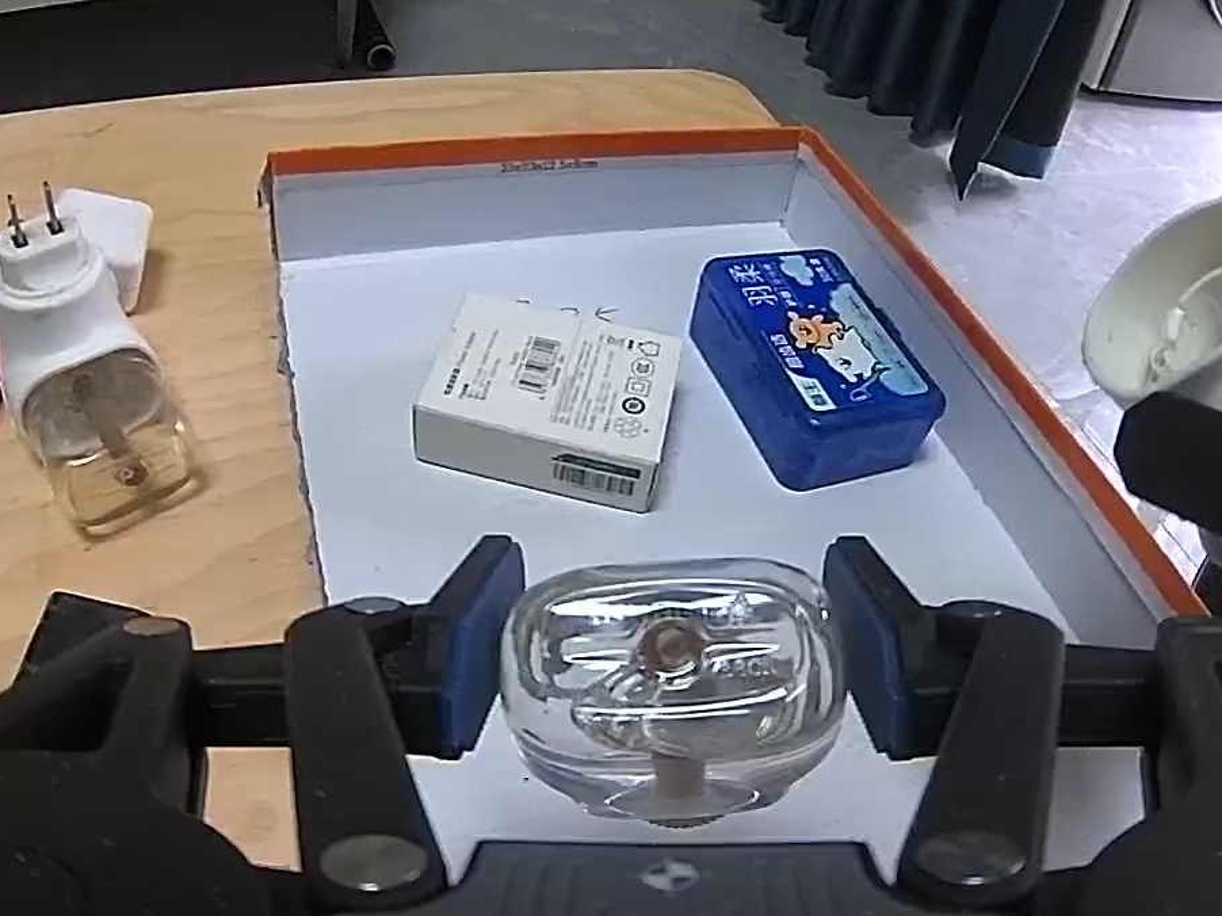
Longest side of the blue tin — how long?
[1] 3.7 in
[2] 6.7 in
1
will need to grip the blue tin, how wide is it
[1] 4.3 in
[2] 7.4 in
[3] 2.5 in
3
